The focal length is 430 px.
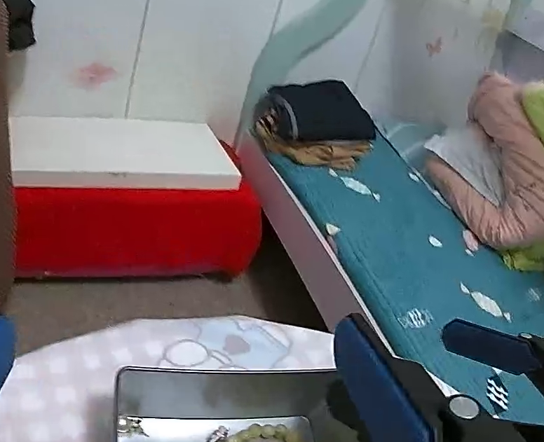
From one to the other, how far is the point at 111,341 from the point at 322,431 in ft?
0.540

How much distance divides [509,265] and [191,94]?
3.680 ft

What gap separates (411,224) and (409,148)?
457 mm

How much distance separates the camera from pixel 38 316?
1.002 meters

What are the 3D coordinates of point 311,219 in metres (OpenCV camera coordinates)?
(0.099, -0.003, 1.075)

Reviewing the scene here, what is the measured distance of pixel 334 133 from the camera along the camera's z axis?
4.035 feet

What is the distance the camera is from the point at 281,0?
1.184 meters

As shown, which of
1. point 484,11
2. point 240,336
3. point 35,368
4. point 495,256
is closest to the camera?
point 35,368

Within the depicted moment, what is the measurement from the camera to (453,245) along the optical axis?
1.157m

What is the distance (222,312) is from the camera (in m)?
1.258

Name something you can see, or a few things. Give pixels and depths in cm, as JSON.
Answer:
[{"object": "round pink-checked table", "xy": [48, 414], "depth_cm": 22.8}]

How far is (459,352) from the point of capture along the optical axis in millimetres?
218

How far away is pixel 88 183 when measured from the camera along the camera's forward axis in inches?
38.15

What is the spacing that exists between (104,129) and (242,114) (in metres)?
0.457

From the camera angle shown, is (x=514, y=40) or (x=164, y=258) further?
(x=514, y=40)

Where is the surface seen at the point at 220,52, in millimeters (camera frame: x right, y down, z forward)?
(-141, -503, 1219)

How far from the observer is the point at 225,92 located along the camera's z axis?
131.2 cm

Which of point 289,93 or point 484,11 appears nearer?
point 289,93
